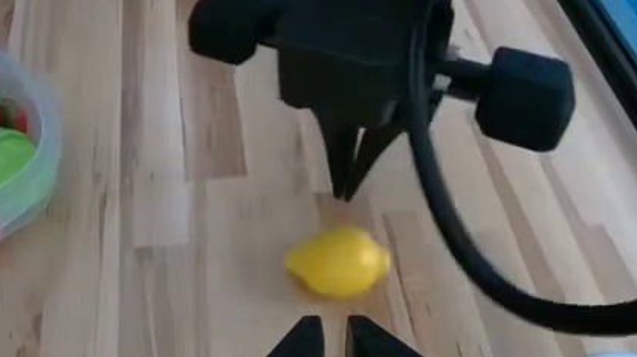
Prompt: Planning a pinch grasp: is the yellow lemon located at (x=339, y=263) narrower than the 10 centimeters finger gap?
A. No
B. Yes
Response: B.

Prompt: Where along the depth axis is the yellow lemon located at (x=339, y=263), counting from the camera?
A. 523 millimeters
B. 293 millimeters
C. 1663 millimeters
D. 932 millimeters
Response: B.

